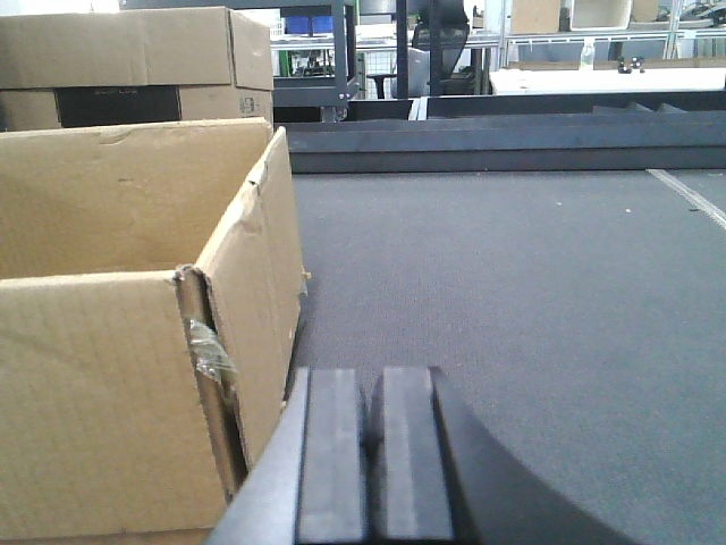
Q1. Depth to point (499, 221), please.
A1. 0.777 m

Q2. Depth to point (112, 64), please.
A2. 0.971 m

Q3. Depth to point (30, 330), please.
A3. 0.239 m

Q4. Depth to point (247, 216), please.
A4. 0.317 m

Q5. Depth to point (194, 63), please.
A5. 0.966 m

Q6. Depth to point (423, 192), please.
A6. 0.899 m

